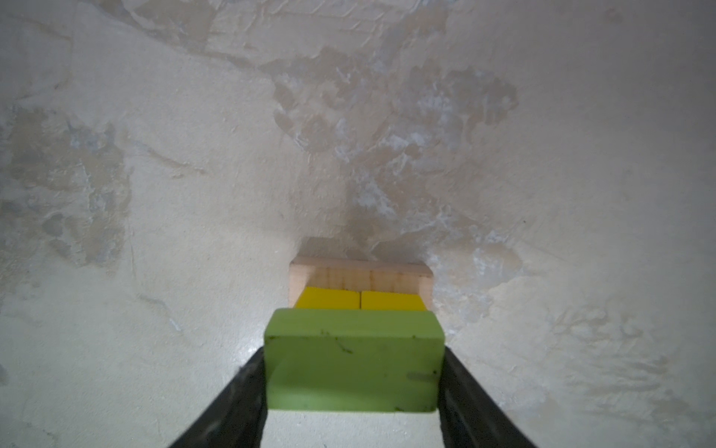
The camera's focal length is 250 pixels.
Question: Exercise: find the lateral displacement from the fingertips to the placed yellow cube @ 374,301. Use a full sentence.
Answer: The horizontal offset in the image from the tool tip to the placed yellow cube @ 374,301 is 0.011 m to the right.

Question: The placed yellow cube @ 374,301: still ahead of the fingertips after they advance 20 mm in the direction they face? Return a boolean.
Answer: True

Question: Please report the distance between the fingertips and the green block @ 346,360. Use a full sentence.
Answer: The gap between the jaw tips and the green block @ 346,360 is about 0.012 m.

